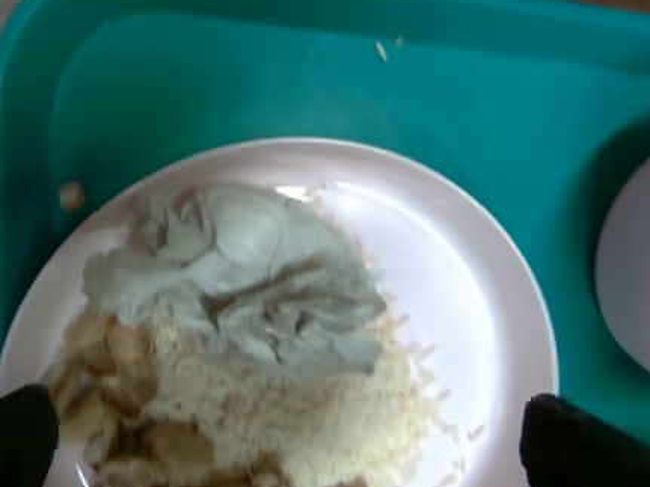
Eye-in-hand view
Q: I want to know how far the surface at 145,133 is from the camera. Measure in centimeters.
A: roughly 15.3 cm
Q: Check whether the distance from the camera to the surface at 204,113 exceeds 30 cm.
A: nope
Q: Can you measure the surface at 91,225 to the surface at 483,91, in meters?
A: roughly 0.139 m
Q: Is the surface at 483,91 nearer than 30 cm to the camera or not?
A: yep
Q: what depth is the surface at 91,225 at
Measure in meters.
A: roughly 0.135 m
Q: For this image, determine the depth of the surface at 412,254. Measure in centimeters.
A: roughly 17.6 cm
